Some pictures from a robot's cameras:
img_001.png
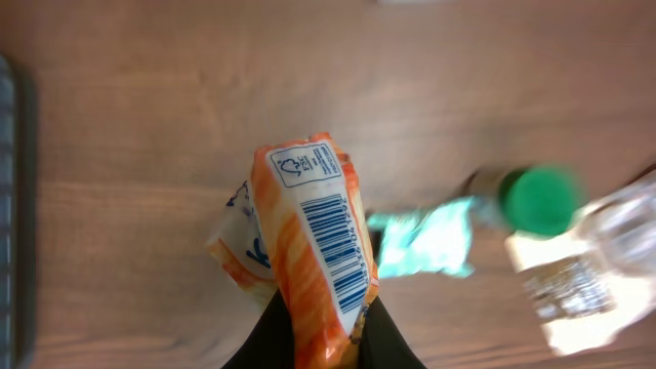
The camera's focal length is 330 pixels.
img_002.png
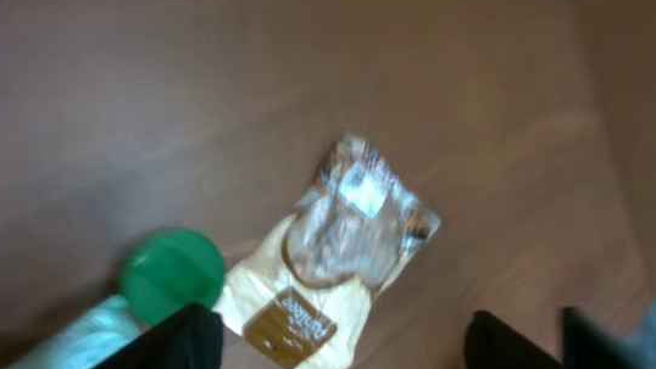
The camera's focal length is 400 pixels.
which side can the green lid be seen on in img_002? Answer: left
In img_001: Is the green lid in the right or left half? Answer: right
